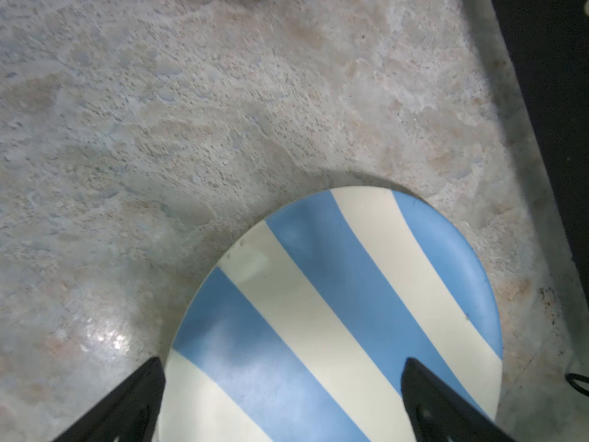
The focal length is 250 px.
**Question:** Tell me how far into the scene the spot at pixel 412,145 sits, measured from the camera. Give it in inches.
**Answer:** 6.2 inches

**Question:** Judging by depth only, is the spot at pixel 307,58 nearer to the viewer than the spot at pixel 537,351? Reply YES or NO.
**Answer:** YES

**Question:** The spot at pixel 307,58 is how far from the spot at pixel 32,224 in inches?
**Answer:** 5.7 inches

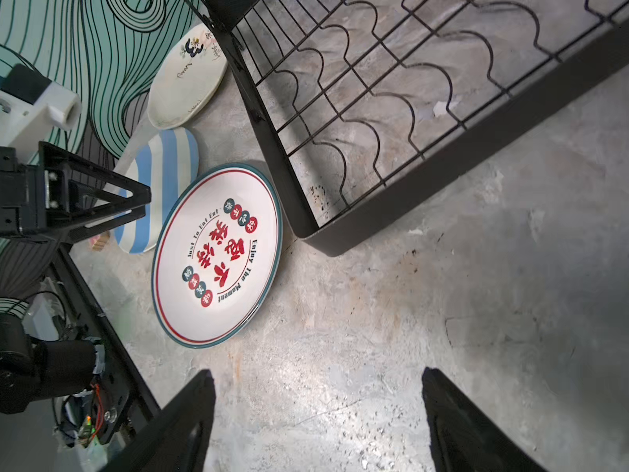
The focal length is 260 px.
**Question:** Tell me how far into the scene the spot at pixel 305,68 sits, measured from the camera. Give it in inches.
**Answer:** 13.0 inches

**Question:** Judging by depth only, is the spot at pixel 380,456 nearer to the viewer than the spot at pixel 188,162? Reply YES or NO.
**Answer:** YES

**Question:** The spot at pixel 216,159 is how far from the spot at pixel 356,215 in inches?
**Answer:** 11.0 inches

